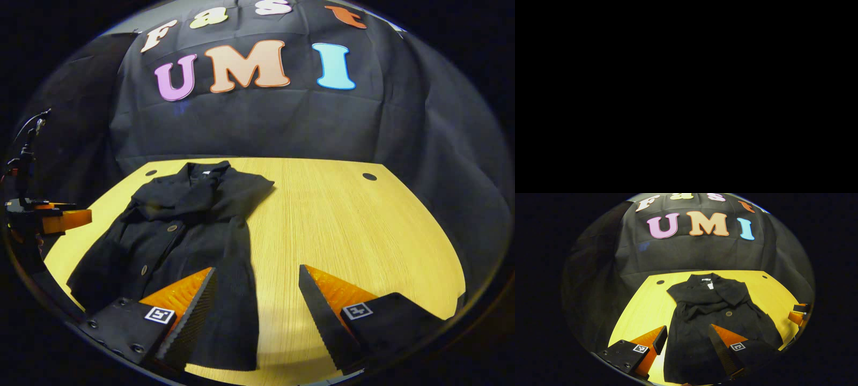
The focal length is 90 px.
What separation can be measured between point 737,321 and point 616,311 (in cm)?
84.4

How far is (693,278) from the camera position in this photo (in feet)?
1.491

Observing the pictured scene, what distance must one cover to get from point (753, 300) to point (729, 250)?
532mm

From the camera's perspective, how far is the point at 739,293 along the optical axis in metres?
0.260

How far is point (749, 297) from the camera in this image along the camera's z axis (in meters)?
0.257

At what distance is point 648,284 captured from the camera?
1.610 feet

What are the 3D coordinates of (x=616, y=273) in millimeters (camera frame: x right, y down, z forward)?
(-698, -189, 616)

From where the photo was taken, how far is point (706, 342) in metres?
0.166

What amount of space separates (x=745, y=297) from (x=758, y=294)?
163 mm

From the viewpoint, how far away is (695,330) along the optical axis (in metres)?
0.202

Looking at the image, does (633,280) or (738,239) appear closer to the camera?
(738,239)

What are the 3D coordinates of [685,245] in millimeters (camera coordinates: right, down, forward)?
(-5, -416, 605)

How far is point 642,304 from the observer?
332mm

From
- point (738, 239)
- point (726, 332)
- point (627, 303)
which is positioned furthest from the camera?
point (627, 303)

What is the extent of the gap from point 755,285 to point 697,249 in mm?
531

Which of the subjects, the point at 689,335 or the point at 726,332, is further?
the point at 689,335

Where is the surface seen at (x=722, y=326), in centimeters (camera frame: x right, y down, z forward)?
(10.0, 11.5, 20.1)

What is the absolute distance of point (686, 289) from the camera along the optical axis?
36.6 centimetres

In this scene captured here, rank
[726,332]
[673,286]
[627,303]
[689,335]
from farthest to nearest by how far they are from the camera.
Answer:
[627,303], [673,286], [689,335], [726,332]

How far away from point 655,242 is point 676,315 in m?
0.688

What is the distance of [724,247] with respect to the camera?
1.902 feet

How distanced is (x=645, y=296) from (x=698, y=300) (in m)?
0.271

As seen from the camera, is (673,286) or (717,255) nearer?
(673,286)
